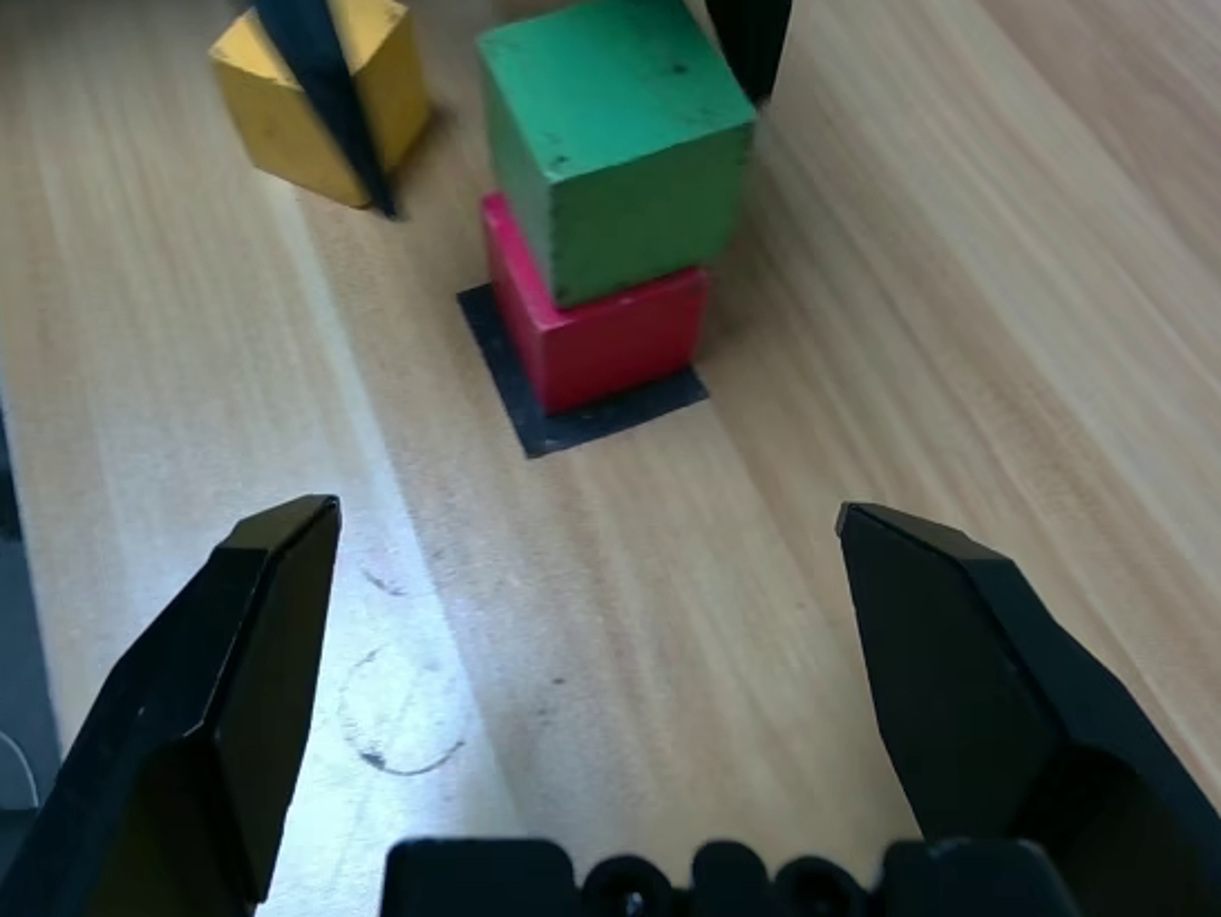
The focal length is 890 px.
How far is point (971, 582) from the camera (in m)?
0.097
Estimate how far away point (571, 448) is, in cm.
22.2
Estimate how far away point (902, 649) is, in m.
0.109
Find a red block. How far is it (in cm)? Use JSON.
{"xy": [625, 341], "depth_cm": 20.6}
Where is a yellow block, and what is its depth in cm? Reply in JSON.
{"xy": [282, 130], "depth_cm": 24.2}
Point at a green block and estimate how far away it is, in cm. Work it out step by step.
Position in the image: (620, 117)
Edge pixels: (581, 6), (666, 272)
Span in the image = √((666 − 581)² + (272 − 6)²) = 279 px
Physical span ≈ 5.6 cm
Depth = focal length × physical span / span in the image = 890 × 5.6 / 279 = 17.9 cm
